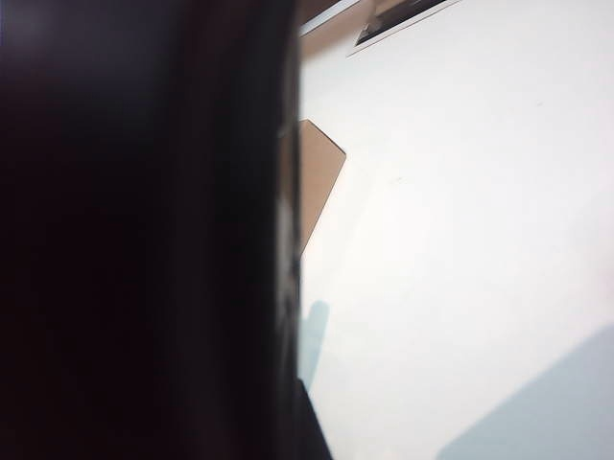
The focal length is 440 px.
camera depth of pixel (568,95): 32.4 cm
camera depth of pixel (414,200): 37.9 cm
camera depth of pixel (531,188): 30.4 cm
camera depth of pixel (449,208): 34.6 cm
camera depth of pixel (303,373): 35.9 cm
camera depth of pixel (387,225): 38.6 cm
